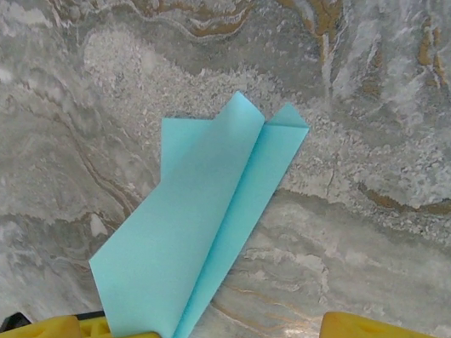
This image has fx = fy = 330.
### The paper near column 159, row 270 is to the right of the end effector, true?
no

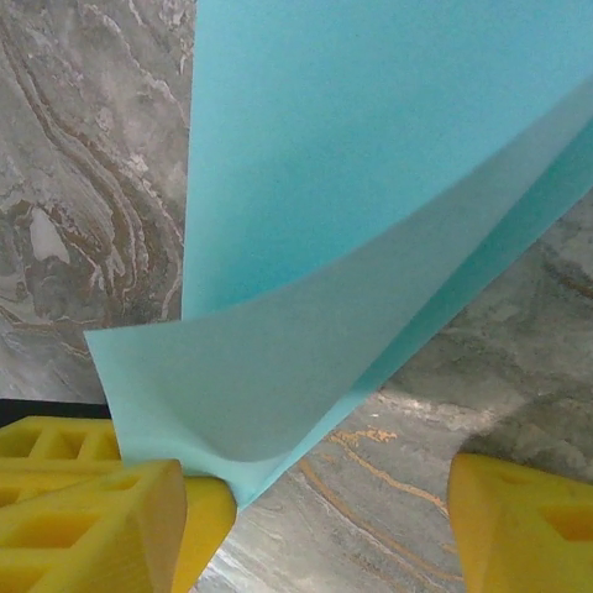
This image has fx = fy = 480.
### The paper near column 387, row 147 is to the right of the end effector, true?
yes

